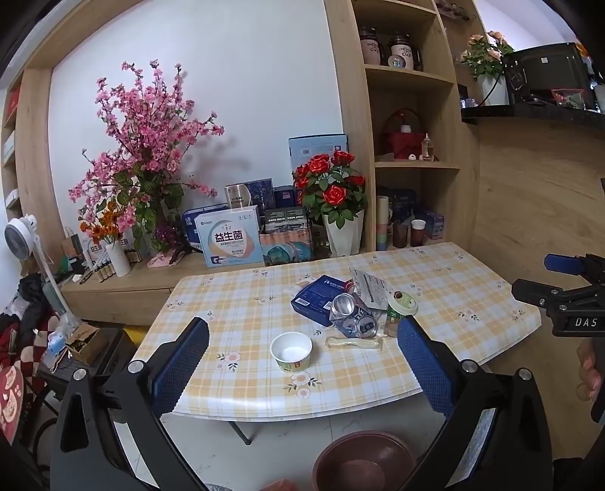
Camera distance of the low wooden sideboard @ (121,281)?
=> The depth is 93.5 cm.
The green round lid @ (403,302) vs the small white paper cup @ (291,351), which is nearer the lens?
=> I'd say the small white paper cup.
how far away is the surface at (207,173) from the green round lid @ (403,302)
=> Somewhere around 104.6 cm.
